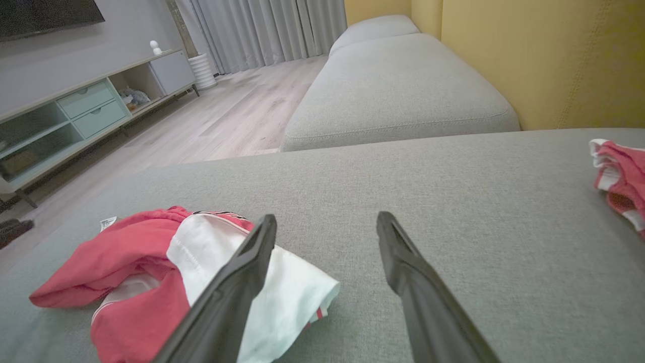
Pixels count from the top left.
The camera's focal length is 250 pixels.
Of the spot at [121, 329] and the spot at [338, 46], the more distant from the viewpoint is the spot at [338, 46].
Along the camera's viewing axis, the spot at [416, 291] is 7.1 cm out.
The estimated depth of the spot at [599, 218] from the camera is 21.8 cm.
The estimated depth of the spot at [489, 78] from the camera is 69.4 cm.
Measured from the camera, the spot at [532, 336] is 16.4 cm away.
The range from the camera to the spot at [188, 229] is 20.5 cm.
The distance from the spot at [489, 78] to the spot at [599, 218] is 64.0 cm.
